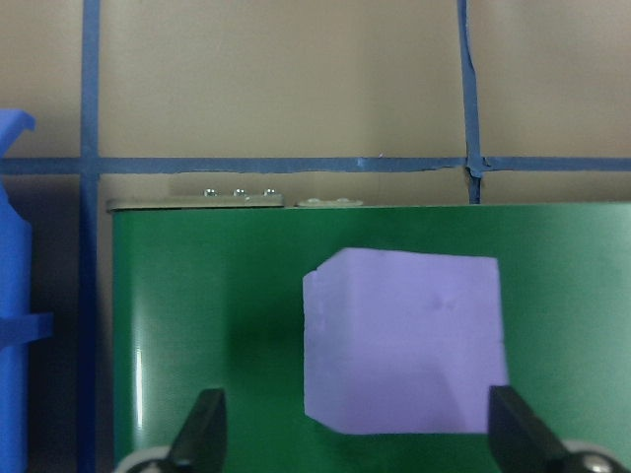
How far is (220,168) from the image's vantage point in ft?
0.923

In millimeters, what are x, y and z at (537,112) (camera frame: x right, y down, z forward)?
(149, -85, 312)

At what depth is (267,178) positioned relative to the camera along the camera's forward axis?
28.4 centimetres

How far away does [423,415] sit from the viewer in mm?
173

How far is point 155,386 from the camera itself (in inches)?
7.87

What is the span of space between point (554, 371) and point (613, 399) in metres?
0.034

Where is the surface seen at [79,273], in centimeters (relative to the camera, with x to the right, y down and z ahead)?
(-13.9, 2.1, 26.5)

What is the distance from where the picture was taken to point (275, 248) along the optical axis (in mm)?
212

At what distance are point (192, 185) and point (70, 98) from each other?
9.0cm

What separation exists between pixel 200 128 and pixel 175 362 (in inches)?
5.77

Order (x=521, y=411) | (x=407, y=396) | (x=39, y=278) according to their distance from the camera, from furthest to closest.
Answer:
(x=39, y=278), (x=407, y=396), (x=521, y=411)

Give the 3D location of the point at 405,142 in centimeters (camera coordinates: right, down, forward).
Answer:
(5.6, -6.2, 29.8)

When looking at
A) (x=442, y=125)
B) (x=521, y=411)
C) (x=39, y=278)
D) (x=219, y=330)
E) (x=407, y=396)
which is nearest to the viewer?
(x=521, y=411)

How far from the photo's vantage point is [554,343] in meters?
0.225

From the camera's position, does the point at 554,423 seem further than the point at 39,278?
No

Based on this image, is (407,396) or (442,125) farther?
(442,125)

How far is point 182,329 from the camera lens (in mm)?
203

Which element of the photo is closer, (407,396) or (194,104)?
(407,396)

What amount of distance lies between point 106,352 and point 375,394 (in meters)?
0.170

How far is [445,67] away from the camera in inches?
12.07

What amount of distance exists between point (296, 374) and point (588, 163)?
0.249 metres

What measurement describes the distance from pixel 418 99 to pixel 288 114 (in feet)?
0.286

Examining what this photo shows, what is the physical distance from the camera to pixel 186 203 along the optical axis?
0.210 m
